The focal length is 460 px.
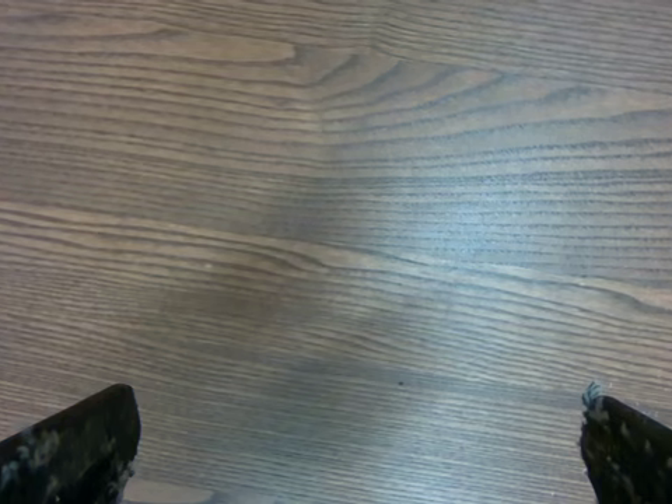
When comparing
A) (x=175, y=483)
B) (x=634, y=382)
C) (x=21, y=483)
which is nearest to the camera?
(x=21, y=483)

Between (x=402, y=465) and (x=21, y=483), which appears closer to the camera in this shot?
(x=21, y=483)

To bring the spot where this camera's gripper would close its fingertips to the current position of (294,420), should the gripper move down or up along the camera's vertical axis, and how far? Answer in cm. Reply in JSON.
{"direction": "down", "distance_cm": 7.1}

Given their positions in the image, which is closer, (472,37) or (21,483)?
(21,483)

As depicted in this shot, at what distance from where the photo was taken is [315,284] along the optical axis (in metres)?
0.28

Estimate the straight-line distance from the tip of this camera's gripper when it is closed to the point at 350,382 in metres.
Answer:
0.19

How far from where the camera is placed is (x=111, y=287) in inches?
11.65

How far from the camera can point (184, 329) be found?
11.47 inches

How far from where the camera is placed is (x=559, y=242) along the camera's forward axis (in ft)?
0.89

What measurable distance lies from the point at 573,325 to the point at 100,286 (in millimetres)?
297

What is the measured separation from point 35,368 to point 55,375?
0.044ft

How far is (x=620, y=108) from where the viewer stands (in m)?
0.27

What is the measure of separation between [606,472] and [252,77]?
0.909 ft

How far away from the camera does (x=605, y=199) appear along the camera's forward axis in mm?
270

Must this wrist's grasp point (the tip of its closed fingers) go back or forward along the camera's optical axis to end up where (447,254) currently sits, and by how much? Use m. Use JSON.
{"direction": "forward", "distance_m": 0.183}

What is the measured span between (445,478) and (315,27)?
0.29 meters

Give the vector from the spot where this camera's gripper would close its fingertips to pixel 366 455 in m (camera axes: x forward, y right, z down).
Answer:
(0.185, 0.013, 0.092)

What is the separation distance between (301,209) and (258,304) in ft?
0.21

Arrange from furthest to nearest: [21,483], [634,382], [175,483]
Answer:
[175,483] → [634,382] → [21,483]

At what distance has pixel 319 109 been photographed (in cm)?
28.6

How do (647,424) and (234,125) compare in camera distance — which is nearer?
(647,424)

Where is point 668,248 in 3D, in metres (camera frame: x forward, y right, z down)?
(0.266, 0.207, -0.002)

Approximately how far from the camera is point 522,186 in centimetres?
27.5

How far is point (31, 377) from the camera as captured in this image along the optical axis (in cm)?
29.9

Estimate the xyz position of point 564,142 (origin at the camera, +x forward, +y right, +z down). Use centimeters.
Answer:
(27.3, 14.3, -6.8)

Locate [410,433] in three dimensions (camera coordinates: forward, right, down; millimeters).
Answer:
(278, 47, 112)

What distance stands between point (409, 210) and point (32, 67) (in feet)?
0.84
